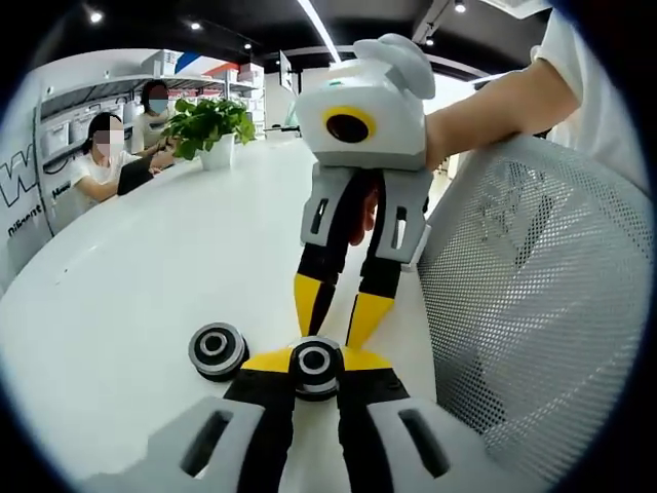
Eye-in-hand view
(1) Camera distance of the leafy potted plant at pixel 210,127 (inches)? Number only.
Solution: 23.1
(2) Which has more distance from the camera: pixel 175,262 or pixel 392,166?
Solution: pixel 175,262
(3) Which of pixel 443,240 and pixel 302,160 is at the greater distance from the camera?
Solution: pixel 302,160
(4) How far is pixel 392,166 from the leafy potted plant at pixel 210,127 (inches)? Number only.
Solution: 28.7
